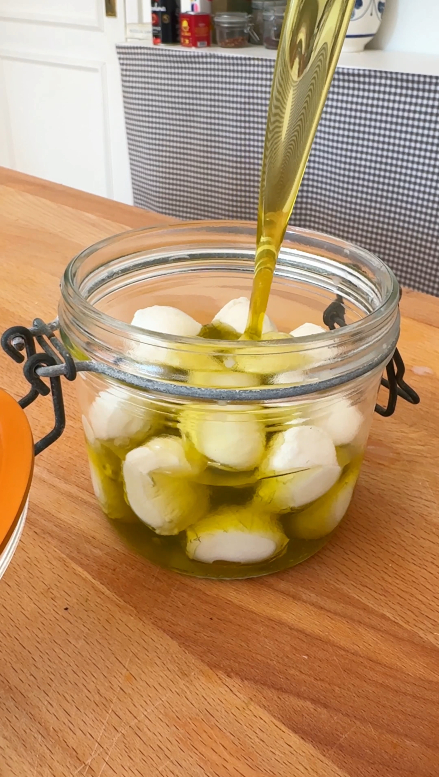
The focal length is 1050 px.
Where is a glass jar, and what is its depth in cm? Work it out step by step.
Position in the image: (224, 395)
Edges: (224, 221), (230, 576)
Size in pixels = sqrt((230 - 224)^2 + (576 - 221)^2) = 355 px
Real size: about 10.9 cm
Depth = focal length * real size / size in pixels = 1050 * 10.9 / 355 = 32.2 cm
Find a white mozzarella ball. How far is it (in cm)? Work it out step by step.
Position in the image: (235, 537)
Edges: (187, 539), (283, 534)
Size in pixels = sqrt((283 - 187)^2 + (539 - 534)^2) = 96 px
Real size: about 3.0 cm
Depth = focal length * real size / size in pixels = 1050 * 3.0 / 96 = 32.8 cm
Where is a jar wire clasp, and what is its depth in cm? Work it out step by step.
Position in the image: (391, 367)
Edges: (333, 303), (412, 404)
Size in pixels = sqrt((412 - 333)^2 + (404 - 303)^2) = 128 px
Real size: about 4.4 cm
Depth = focal length * real size / size in pixels = 1050 * 4.4 / 128 = 36.1 cm
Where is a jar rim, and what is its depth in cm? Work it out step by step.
Position in the image: (201, 344)
Edges: (61, 288), (397, 295)
Size in pixels = sqrt((397 - 61)^2 + (295 - 288)^2) = 336 px
Real size: about 10.4 cm
Depth = focal length * real size / size in pixels = 1050 * 10.4 / 336 = 32.5 cm
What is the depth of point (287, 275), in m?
0.400
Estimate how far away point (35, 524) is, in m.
0.359
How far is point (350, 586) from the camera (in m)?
0.339
